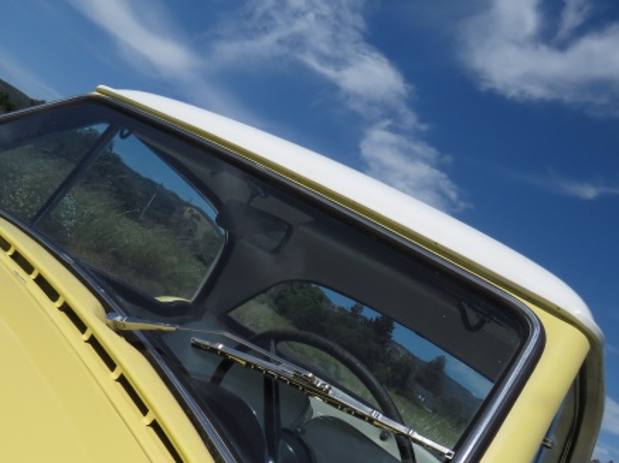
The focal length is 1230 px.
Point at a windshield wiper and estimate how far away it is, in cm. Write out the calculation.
Location: (286, 378)
Opposite edges: (114, 313), (453, 452)
Size in pixels = √((453 - 114)² + (452 - 313)²) = 366 px
Actual size ≈ 50.6 cm
Depth = focal length × actual size / size in pixels = 1230 × 50.6 / 366 = 170.0 cm
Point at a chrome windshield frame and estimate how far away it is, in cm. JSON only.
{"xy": [208, 429], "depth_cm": 165.2}
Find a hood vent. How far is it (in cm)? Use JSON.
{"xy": [77, 326], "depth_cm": 171.0}
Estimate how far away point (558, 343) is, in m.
1.775
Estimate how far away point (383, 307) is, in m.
1.950
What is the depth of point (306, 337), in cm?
197.0
